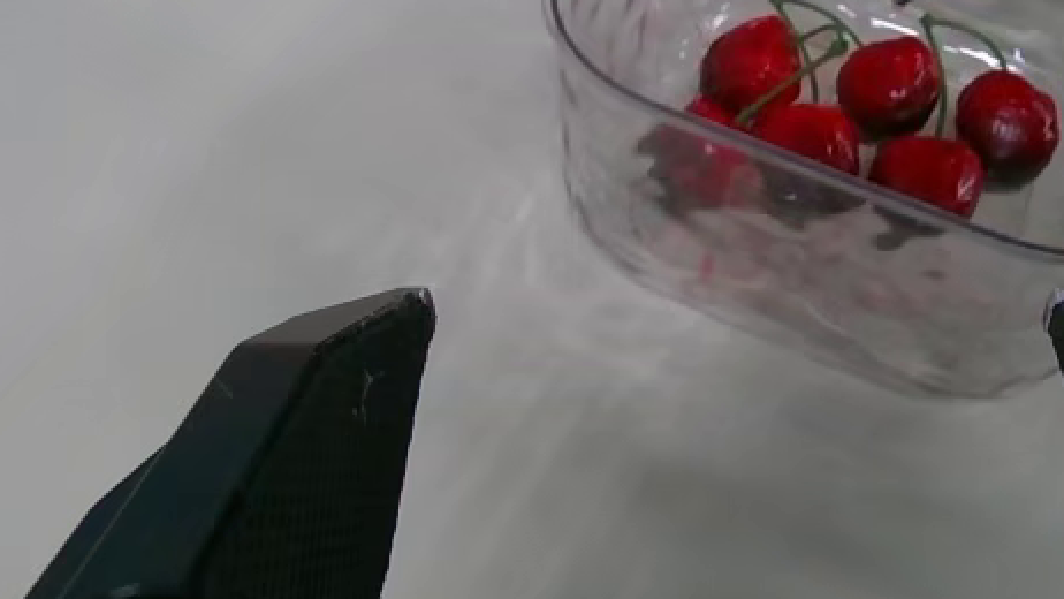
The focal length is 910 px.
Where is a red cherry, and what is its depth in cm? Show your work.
Position in the image: (890, 84)
Opposite edges: (839, 97), (941, 76)
Size in the image = √((941 - 839)² + (97 - 76)²) = 104 px
Actual size ≈ 2.9 cm
Depth = focal length × actual size / size in the image = 910 × 2.9 / 104 = 25.4 cm
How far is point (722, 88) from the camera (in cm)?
26.2
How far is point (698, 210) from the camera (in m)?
0.227
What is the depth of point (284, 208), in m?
0.241
